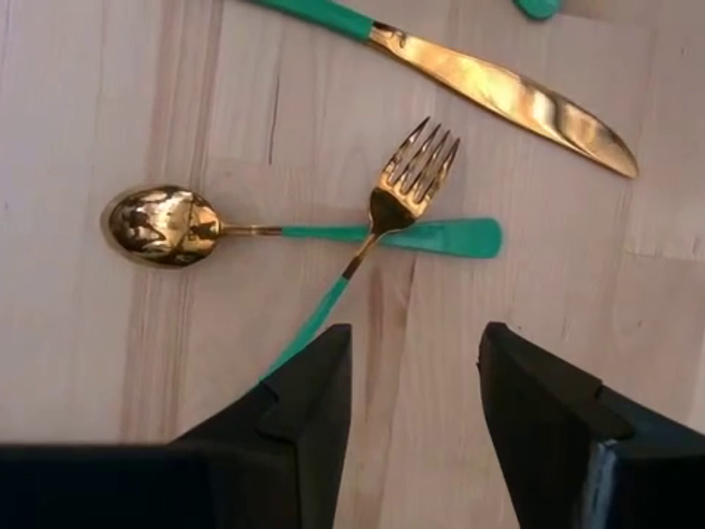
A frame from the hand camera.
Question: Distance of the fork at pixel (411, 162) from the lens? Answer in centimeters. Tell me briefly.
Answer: From the viewpoint of this photo, the fork at pixel (411, 162) is 20.4 cm away.

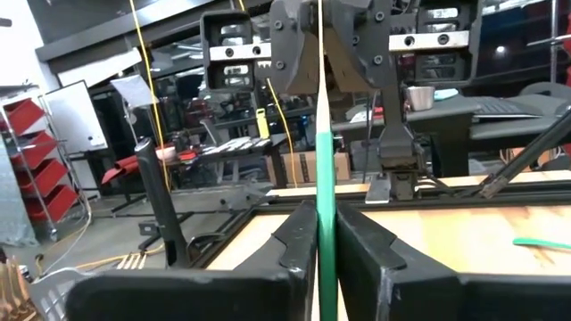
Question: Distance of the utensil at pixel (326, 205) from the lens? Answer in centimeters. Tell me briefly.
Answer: From the viewpoint of this photo, the utensil at pixel (326, 205) is 9.2 cm away.

